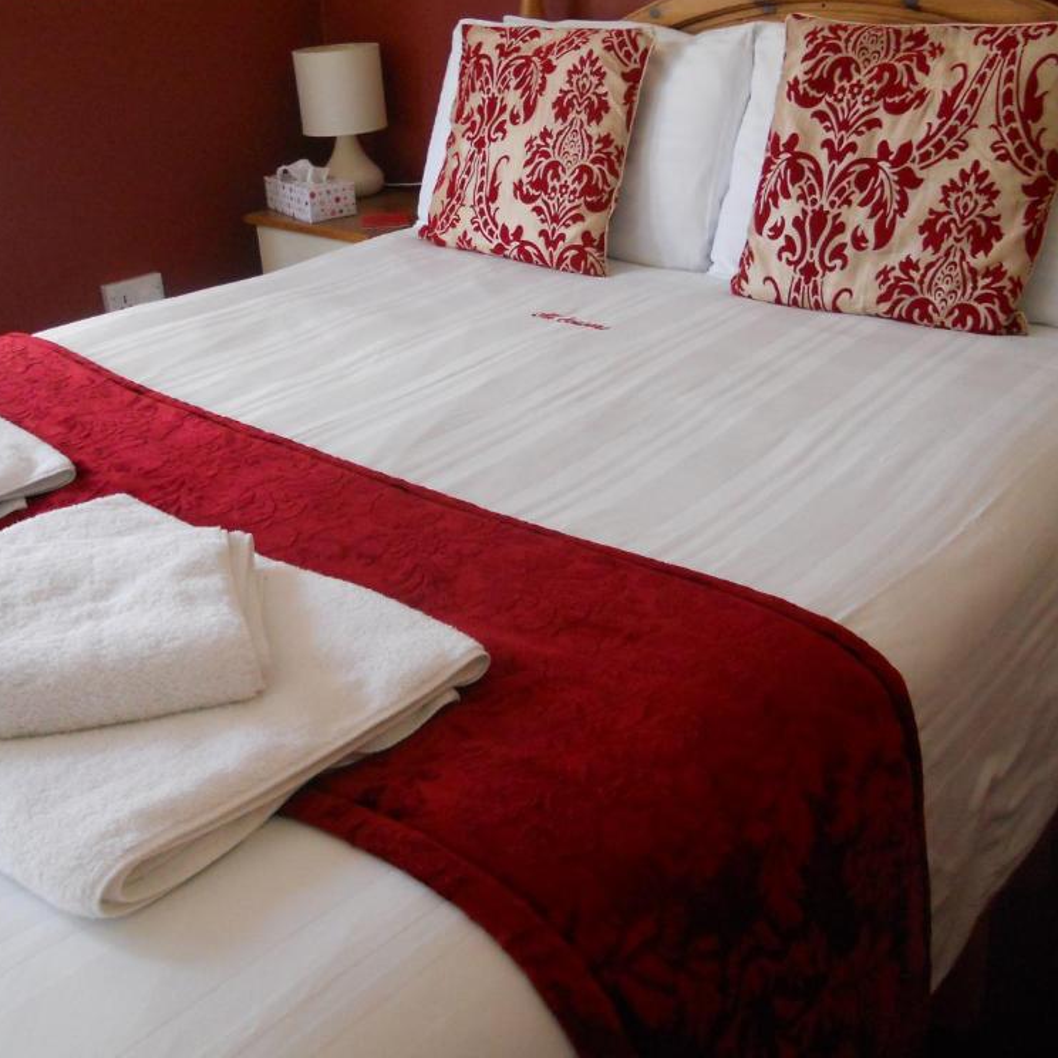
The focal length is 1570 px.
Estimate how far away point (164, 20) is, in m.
3.19
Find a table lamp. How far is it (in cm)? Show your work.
Location: (344, 105)
Edge pixels: (330, 46), (363, 196)
Size in the image = √((363 - 330)² + (196 - 46)²) = 154 px
Actual size ≈ 31.3 cm
Distance from the camera = focal length × actual size / size in the image = 1570 × 31.3 / 154 = 319.1 cm
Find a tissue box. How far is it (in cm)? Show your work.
Location: (310, 198)
Edge pixels: (268, 194), (357, 206)
Size in the image = √((357 - 268)² + (206 - 194)²) = 90 px
Actual size ≈ 18.1 cm
Distance from the camera = focal length × actual size / size in the image = 1570 × 18.1 / 90 = 315.7 cm
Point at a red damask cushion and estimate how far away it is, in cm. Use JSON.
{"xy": [913, 167], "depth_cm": 219.4}
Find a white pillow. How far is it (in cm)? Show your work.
Location: (659, 141)
Edge pixels: (425, 169), (734, 132)
Size in the image = √((734 - 425)² + (169 - 132)²) = 311 px
Actual size ≈ 49.7 cm
Distance from the camera = focal length × actual size / size in the image = 1570 × 49.7 / 311 = 250.9 cm
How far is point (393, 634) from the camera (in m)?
1.58
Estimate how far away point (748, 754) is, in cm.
153.4
